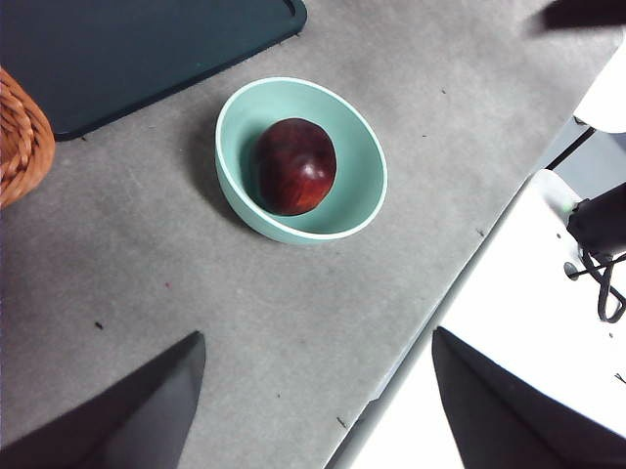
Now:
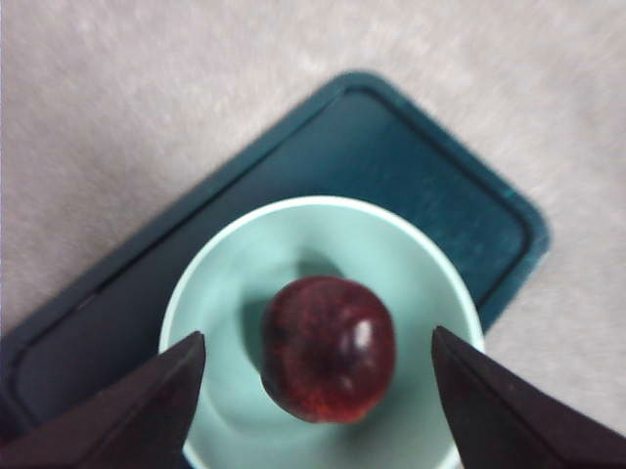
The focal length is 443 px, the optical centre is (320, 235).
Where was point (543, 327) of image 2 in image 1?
[295, 61]
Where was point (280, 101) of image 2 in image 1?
out of view
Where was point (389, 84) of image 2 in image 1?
out of view
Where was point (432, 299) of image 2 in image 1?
out of view
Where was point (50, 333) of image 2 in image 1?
out of view
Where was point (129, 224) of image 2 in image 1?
out of view
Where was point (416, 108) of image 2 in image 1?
out of view
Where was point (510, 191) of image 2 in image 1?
out of view
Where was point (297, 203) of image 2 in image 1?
out of view
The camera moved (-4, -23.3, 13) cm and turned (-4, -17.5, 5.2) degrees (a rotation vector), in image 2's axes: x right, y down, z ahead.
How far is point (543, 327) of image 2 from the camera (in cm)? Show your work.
Match in image 1: (295, 61)
Lens distortion: small
Corrected for the turn = (295, 61) rotated by (4, 17.5, -5.2) degrees = (416, 16)
Parallax in y = 16 − 327 = -311 px
Pixels from centre = 16 − 235 = -219 px
Depth = (focal length × move down − pixels from centre × move ahead) / parallax = (443 × (-23.3) − (-219) × 13) / (-311) = (-10321.9 − (-2847)) / (-311) = -7474.9 / (-311) = 24.0 cm
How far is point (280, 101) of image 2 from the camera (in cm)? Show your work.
Match in image 1: out of view, so can't triangulate
Depth by eye ≈ 27.2 cm
